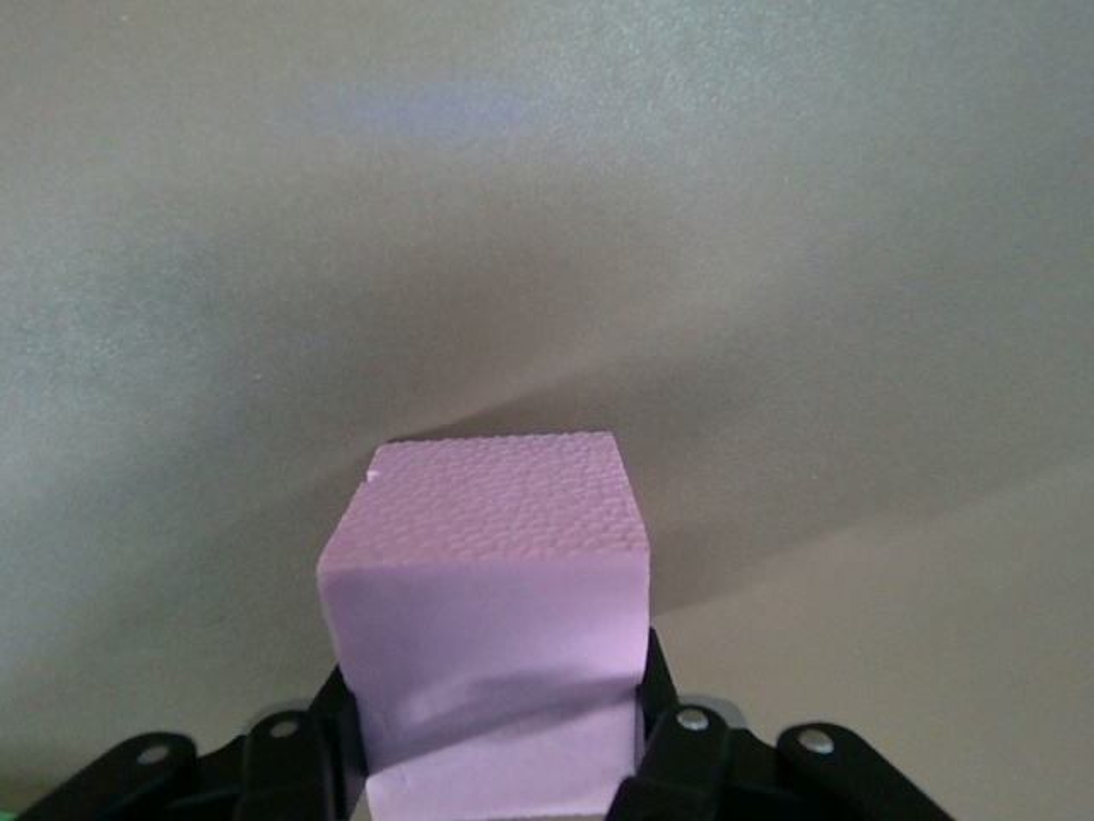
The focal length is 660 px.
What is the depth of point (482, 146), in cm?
14.7
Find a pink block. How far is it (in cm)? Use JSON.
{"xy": [484, 565], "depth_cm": 11.5}
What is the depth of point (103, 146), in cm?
14.3
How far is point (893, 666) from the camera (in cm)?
20.5
